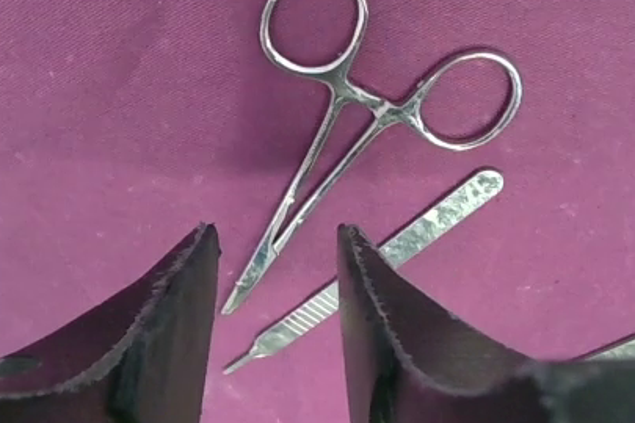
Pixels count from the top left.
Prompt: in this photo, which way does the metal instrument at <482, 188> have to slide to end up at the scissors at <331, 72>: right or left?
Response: left

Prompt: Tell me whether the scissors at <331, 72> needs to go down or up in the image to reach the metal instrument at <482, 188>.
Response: down

